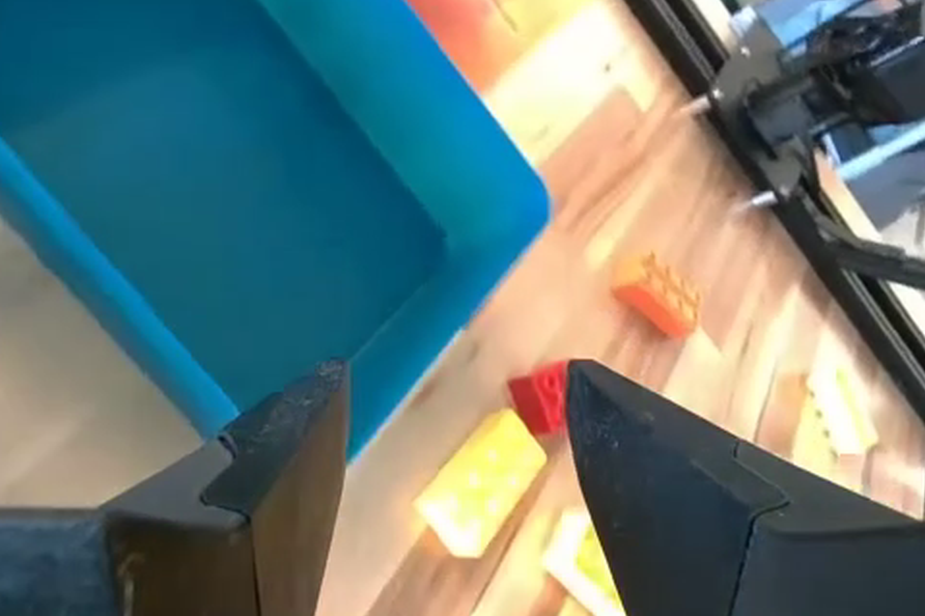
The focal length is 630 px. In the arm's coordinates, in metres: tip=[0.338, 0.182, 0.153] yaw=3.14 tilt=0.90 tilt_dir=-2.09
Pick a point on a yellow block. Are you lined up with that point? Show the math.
Yellow block: at (474, 491)
Going straight down, the gripper lands at: (207, 476)
Gap right in the image ≈ 0.114 m
Gap up in the image ≈ -0.002 m
Image right, in the arm's axes = (cos(yaw), sin(yaw)) = (cos(3.14), sin(3.14)) = (-1.000, 0.002)
Image up, in the arm's axes = (-sin(yaw), cos(yaw)) = (-0.002, -1.000)
Move = gap right · image right + gap up · image up = 0.114 · (-1.000, 0.002) + (-0.002) · (-0.002, -1.000) = (-0.114, 0.002) m
Goal = tip + move = (0.338, 0.182) + (-0.114, 0.002) = (0.224, 0.184) m
Distance to move = √((-0.114)² + 0.002²) = 0.114 m
Lined up (within 0.02 m)? 0.114 ≥ 0.02, so no
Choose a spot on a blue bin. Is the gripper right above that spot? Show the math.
Blue bin: at (186, 85)
Going straight down, the gripper lands at: (207, 476)
Gap right in the image ≈ -0.033 m
Gap up in the image ≈ 0.170 m
Image right, in the arm's axes = (cos(yaw), sin(yaw)) = (cos(3.14), sin(3.14)) = (-1.000, 0.002)
Image up, in the arm's axes = (-sin(yaw), cos(yaw)) = (-0.002, -1.000)
Move = gap right · image right + gap up · image up = -0.033 · (-1.000, 0.002) + 0.170 · (-0.002, -1.000) = (0.033, -0.170) m
Goal = tip + move = (0.338, 0.182) + (0.033, -0.170) = (0.371, 0.012) m
Distance to move = √(0.033² + (-0.170)²) = 0.173 m
Lined up (within 0.02 m)? 0.173 ≥ 0.02, so no
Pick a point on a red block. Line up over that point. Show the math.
Red block: at (537, 391)
Going straight down, the gripper lands at: (207, 476)
Gap right in the image ≈ 0.158 m
Gap up in the image ≈ 0.049 m
Image right, in the arm's axes = (cos(yaw), sin(yaw)) = (cos(3.14), sin(3.14)) = (-1.000, 0.002)
Image up, in the arm's axes = (-sin(yaw), cos(yaw)) = (-0.002, -1.000)
Move = gap right · image right + gap up · image up = 0.158 · (-1.000, 0.002) + 0.049 · (-0.002, -1.000) = (-0.158, -0.049) m
Goal = tip + move = (0.338, 0.182) + (-0.158, -0.049) = (0.180, 0.133) m
Distance to move = √((-0.158)² + (-0.049)²) = 0.165 m
Lined up already (within 0.02 m)? 0.165 ≥ 0.02, so no
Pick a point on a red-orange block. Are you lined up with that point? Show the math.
Red-orange block: at (649, 286)
Going straight down, the gripper lands at: (207, 476)
Gap right in the image ≈ 0.263 m
Gap up in the image ≈ 0.130 m
Image right, in the arm's axes = (cos(yaw), sin(yaw)) = (cos(3.14), sin(3.14)) = (-1.000, 0.002)
Image up, in the arm's axes = (-sin(yaw), cos(yaw)) = (-0.002, -1.000)
Move = gap right · image right + gap up · image up = 0.263 · (-1.000, 0.002) + 0.130 · (-0.002, -1.000) = (-0.263, -0.129) m
Goal = tip + move = (0.338, 0.182) + (-0.263, -0.129) = (0.075, 0.053) m
Distance to move = √((-0.263)² + (-0.129)²) = 0.293 m
Lined up (within 0.02 m)? 0.293 ≥ 0.02, so no
